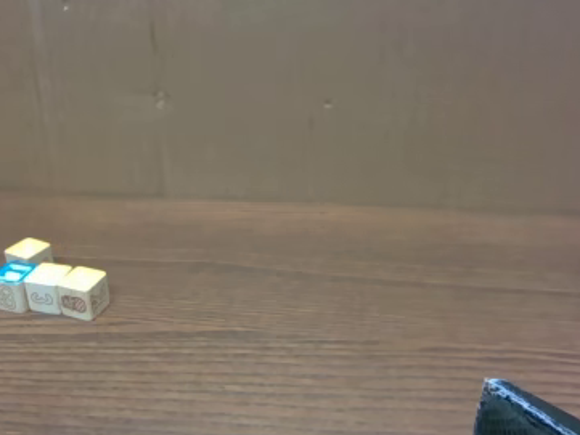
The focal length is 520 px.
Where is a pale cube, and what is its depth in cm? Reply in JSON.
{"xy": [8, 280], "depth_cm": 42.8}
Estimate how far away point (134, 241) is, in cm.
55.1
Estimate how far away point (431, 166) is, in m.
0.586
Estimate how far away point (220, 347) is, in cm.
39.3
